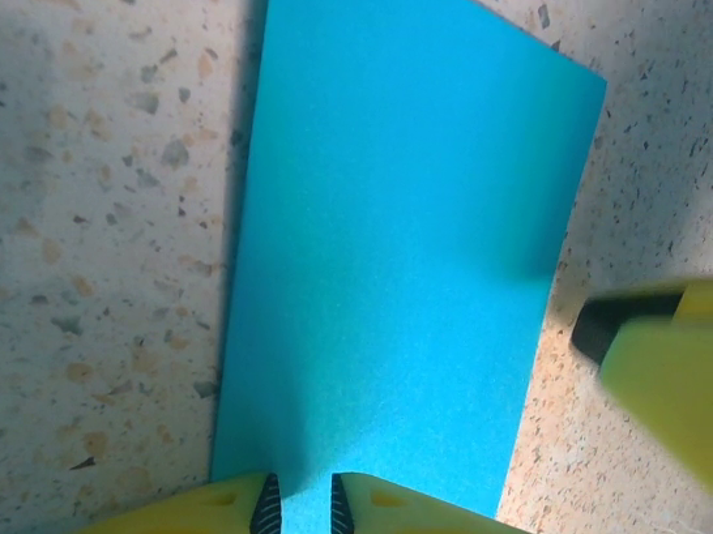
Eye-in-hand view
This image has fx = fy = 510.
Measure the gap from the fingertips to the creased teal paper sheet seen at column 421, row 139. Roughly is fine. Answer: 7 cm.
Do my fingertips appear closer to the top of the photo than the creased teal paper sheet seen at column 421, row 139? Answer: No.
